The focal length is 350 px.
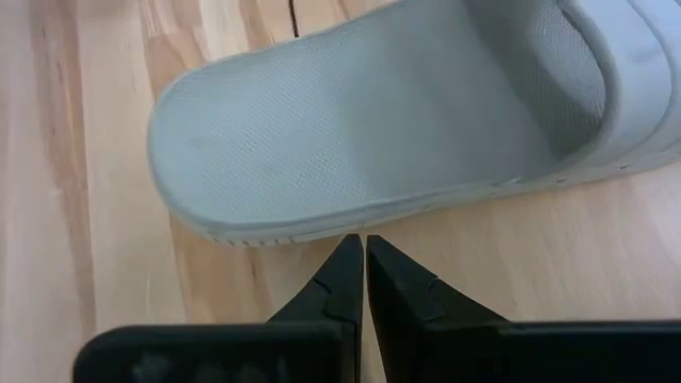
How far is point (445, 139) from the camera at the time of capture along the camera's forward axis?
0.460 feet

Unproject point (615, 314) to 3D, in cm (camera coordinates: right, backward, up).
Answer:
(13.1, -16.1, -5.9)

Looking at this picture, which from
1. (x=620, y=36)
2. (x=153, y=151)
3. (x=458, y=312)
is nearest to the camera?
(x=458, y=312)

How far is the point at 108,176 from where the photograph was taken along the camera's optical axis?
0.205 m

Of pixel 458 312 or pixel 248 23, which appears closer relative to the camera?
pixel 458 312

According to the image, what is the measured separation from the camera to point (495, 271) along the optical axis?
6.77 inches

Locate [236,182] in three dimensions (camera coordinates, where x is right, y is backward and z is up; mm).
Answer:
(-36, -121, 3)

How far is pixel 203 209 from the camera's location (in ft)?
0.378

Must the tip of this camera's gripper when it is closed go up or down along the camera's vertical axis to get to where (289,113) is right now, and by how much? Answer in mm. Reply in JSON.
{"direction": "up", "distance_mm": 49}

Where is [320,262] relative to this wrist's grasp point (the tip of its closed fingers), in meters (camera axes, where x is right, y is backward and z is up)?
(-0.020, -0.074, -0.020)

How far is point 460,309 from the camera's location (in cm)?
6.3

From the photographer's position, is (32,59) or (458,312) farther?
(32,59)

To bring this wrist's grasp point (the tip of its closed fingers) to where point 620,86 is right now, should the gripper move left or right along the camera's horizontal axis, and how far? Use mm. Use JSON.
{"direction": "right", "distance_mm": 68}

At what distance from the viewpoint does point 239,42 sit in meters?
0.240

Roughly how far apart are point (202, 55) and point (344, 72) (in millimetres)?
140

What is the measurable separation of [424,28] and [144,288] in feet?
0.616

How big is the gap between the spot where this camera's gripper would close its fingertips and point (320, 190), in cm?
3.0

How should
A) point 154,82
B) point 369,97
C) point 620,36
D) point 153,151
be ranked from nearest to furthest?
point 620,36 < point 153,151 < point 369,97 < point 154,82

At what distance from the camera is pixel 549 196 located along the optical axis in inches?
7.31

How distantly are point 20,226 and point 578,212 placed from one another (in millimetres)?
308

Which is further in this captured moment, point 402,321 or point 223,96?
point 223,96

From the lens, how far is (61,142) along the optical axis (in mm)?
215

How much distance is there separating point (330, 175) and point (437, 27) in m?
0.082

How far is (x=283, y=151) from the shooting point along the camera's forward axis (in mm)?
129

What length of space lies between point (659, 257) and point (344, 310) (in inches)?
7.68

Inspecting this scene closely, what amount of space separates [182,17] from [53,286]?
19.4cm

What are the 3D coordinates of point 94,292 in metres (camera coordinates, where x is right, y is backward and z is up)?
(-0.129, -0.180, -0.054)
